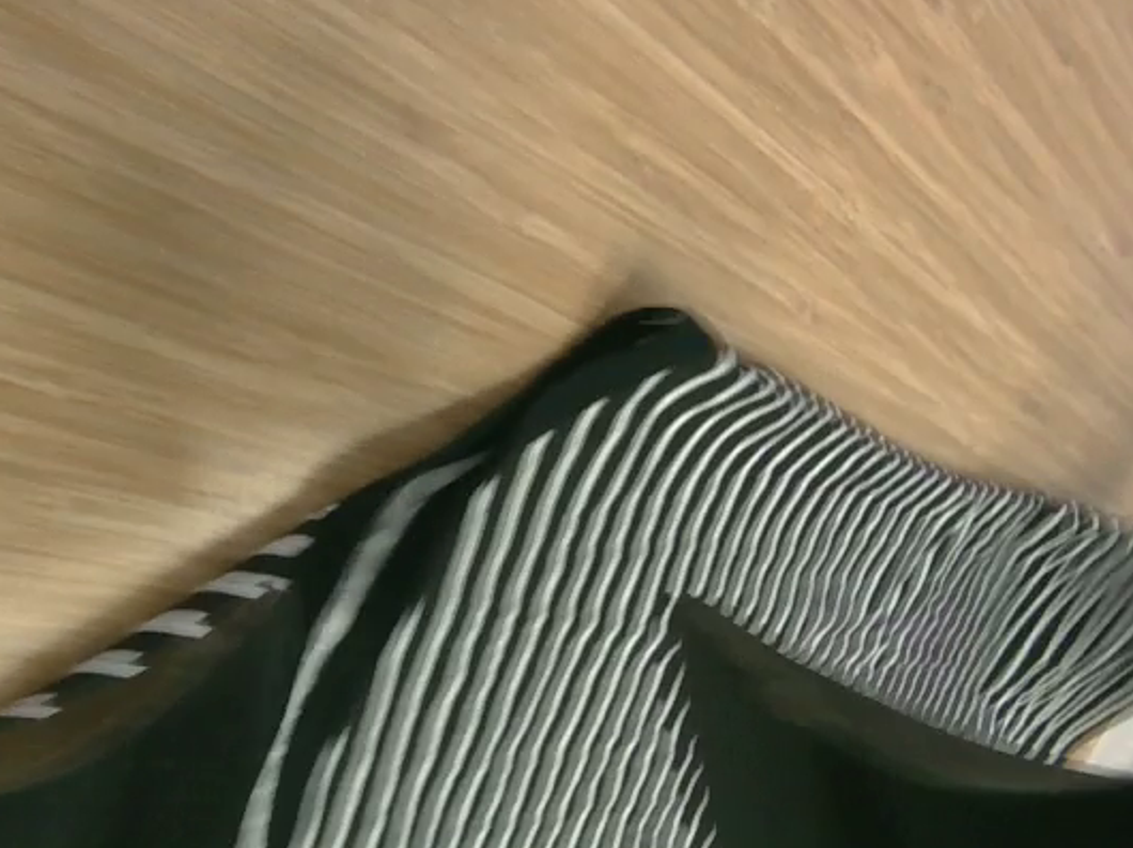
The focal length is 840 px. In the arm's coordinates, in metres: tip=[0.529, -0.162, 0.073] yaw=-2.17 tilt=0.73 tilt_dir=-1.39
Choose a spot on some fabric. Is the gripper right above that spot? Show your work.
Fabric: pixel (475, 827)
Where the gripper would land: (367, 511)
Error right in the picture ~ 0.030 m
Error up in the picture ~ -0.110 m
Picture right, in the arm's axes = (cos(yaw), sin(yaw)) = (cos(-2.17), sin(-2.17)) = (-0.564, -0.826)
Picture up, in the arm's axes = (-sin(yaw), cos(yaw)) = (0.826, -0.564)
Move = error right * picture right + error up * picture up = 0.030 * (-0.564, -0.826) + (-0.110) * (0.826, -0.564) = (-0.108, 0.037) m
Goal = tip + move = (0.529, -0.162) + (-0.108, 0.037) = (0.421, -0.125) m
Length of the move = sqrt((-0.108)**2 + 0.037**2) = 0.114 m
Lined up (within 0.02 m)? 0.114 >= 0.02, so no
